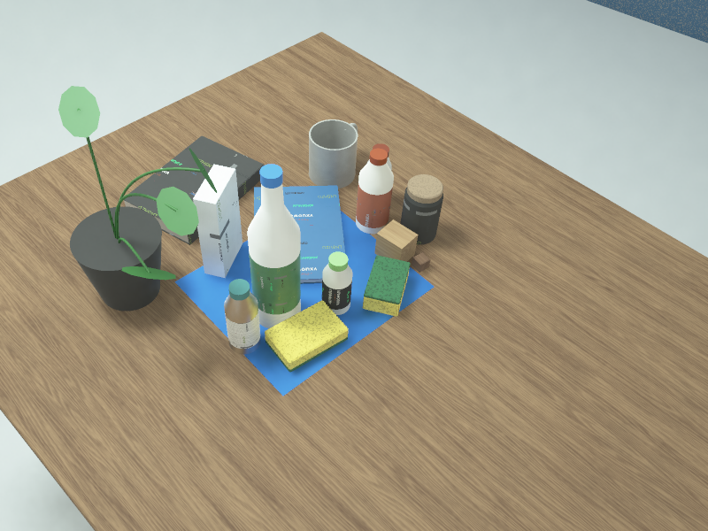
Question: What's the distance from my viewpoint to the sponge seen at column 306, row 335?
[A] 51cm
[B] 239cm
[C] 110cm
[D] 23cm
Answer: C

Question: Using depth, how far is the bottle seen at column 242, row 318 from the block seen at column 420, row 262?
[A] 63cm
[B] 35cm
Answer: B

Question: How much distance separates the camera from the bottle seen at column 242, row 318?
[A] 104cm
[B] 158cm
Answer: A

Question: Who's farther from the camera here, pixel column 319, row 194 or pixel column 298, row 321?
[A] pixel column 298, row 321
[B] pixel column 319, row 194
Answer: B

